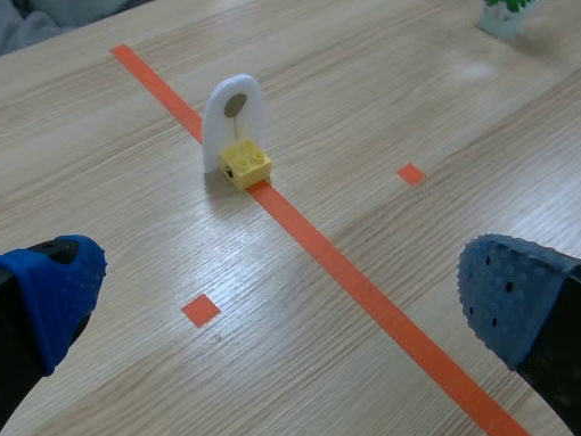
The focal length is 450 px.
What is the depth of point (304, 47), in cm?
49.8
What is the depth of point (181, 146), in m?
0.410
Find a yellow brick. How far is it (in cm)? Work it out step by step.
Location: (246, 164)
Opposite edges: (226, 174), (265, 153)
Size in the image = sqrt((265 - 226)^2 + (174 - 153)^2) = 44 px
Actual size: about 3.7 cm
Distance = focal length * actual size / size in the image = 450 * 3.7 / 44 = 37.8 cm
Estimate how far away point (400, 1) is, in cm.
55.2
